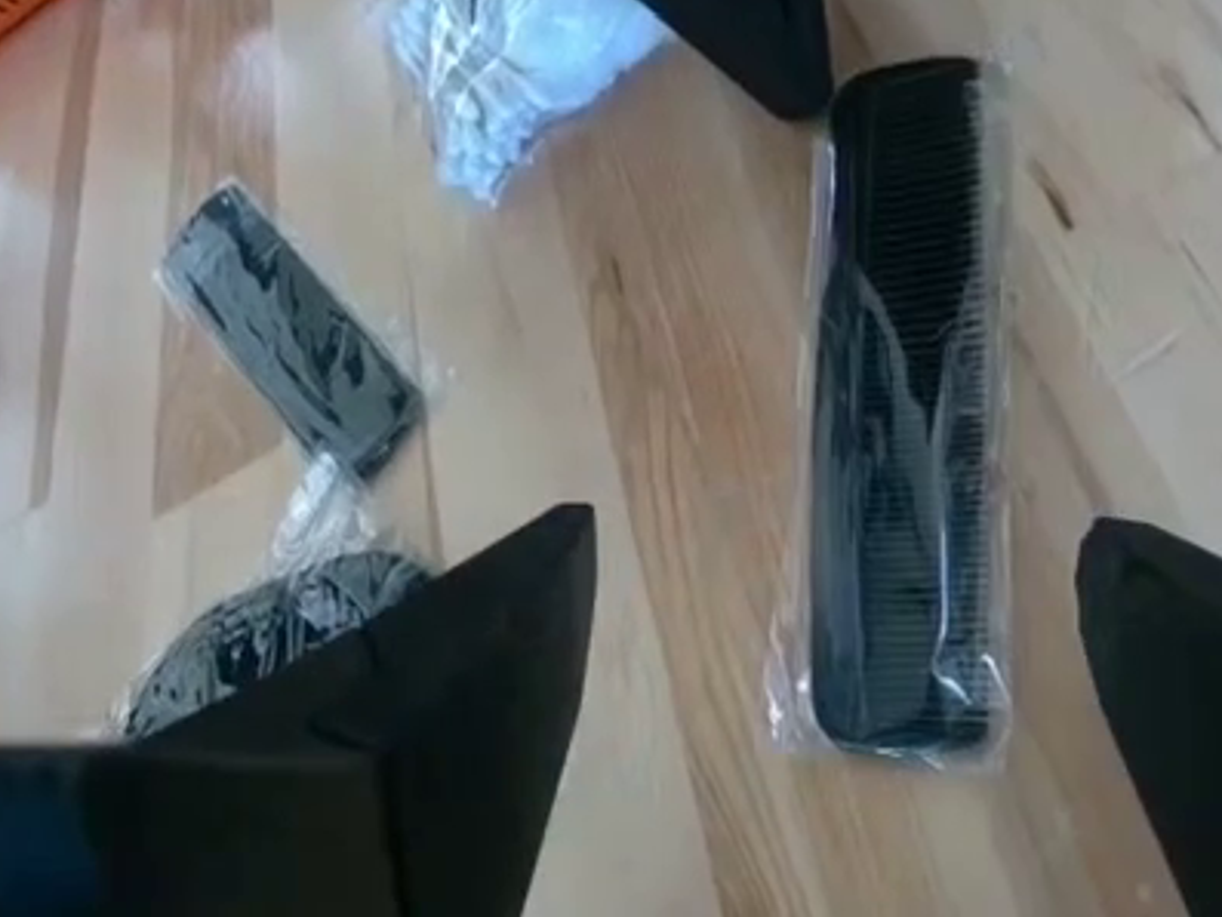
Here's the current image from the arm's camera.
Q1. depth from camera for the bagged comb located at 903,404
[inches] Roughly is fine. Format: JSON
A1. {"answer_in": 7}

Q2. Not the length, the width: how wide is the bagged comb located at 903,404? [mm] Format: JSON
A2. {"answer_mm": 33}

